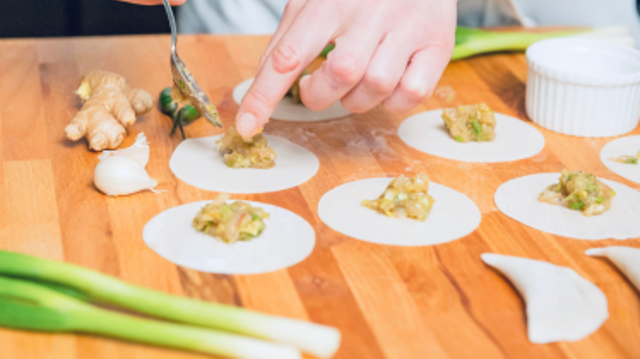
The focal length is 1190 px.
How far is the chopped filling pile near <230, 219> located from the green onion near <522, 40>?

Around 13.8 in

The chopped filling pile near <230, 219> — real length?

Around 1.5 in

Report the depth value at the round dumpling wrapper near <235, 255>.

Around 24.2 in

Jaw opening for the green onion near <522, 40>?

Around 0.5 in

